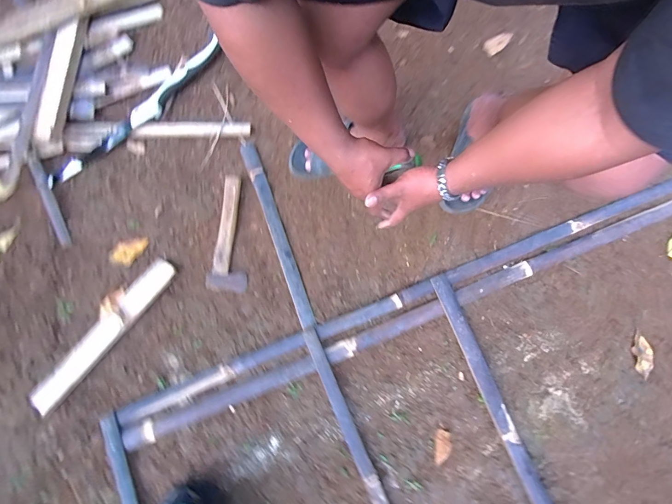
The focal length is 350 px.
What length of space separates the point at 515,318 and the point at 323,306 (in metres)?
0.450

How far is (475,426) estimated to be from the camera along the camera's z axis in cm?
76.8

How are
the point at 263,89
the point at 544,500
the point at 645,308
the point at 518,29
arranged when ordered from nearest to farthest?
the point at 263,89 → the point at 544,500 → the point at 645,308 → the point at 518,29

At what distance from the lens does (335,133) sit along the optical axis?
1.471 ft

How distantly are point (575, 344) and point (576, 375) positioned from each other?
0.070 m

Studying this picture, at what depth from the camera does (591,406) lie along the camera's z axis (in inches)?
30.69

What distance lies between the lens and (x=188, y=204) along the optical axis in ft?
2.786

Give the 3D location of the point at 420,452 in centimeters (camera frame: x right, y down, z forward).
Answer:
(18.1, 43.2, 75.1)

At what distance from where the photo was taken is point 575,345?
807 millimetres

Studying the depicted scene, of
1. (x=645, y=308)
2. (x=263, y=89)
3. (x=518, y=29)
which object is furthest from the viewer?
(x=518, y=29)

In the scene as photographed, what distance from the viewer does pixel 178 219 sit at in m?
0.843

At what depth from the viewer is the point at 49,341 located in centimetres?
79.7

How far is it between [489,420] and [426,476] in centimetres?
18.0

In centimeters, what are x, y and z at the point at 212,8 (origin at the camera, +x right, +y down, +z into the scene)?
(-10.8, -21.3, 30.6)

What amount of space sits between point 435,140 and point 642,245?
561mm

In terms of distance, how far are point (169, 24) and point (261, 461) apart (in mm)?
1086

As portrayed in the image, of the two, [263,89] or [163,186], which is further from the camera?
[163,186]

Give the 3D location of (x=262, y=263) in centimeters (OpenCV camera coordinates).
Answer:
(-17.5, 2.8, 83.0)

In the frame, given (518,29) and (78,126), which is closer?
(78,126)

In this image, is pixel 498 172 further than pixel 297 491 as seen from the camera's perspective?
No

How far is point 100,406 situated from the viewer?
0.776m

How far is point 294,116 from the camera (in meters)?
0.423

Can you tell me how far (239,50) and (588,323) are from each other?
90.8 centimetres
